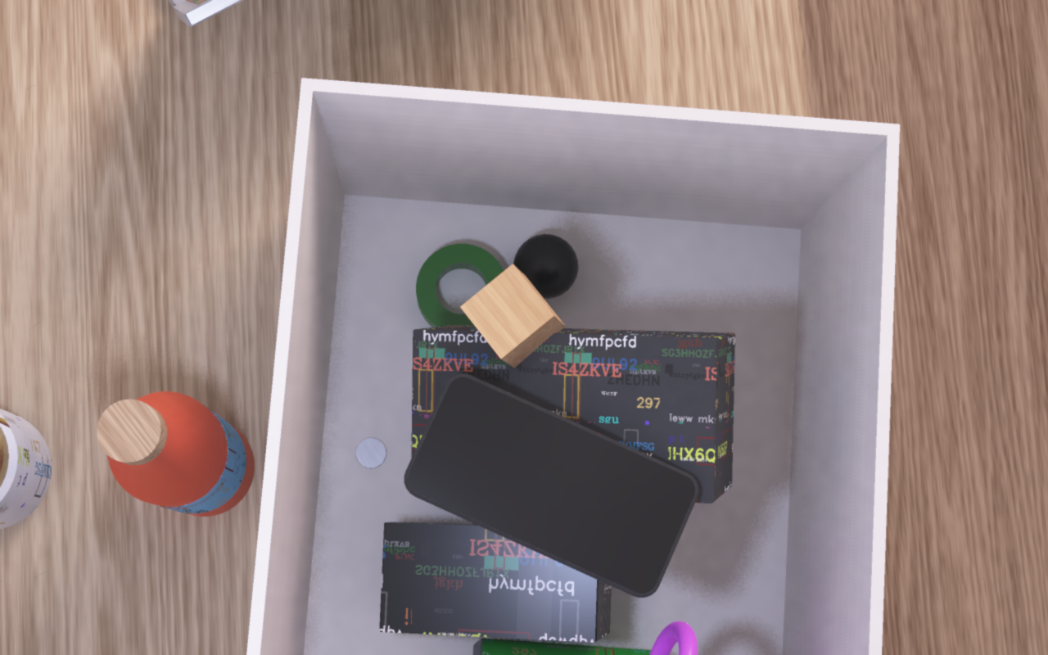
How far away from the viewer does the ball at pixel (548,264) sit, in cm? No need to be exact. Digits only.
99
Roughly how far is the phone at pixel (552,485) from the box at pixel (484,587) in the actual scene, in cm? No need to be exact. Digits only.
10
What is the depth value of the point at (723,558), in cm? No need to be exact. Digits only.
101
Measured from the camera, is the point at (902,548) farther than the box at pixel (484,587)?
yes
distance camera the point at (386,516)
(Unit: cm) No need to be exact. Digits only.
100
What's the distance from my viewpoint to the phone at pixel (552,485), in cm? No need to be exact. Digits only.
85
